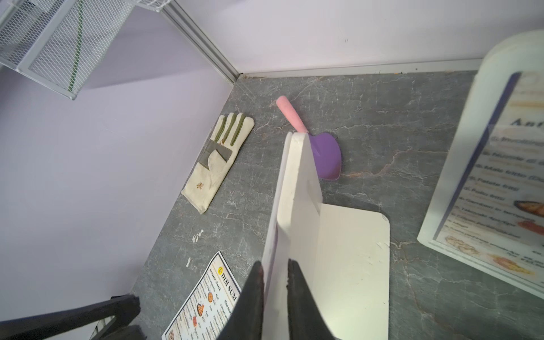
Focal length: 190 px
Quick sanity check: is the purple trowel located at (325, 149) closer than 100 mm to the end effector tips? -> no
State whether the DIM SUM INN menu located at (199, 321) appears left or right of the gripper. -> left
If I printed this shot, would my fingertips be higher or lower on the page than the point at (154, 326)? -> higher
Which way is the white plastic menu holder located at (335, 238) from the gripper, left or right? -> right
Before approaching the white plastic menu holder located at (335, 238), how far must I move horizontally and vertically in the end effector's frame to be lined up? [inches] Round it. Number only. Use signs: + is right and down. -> 4, 5
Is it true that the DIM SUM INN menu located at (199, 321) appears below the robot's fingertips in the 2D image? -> yes
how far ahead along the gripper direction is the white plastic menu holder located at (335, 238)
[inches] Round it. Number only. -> 6
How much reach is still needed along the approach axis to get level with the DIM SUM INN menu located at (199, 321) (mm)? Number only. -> 136
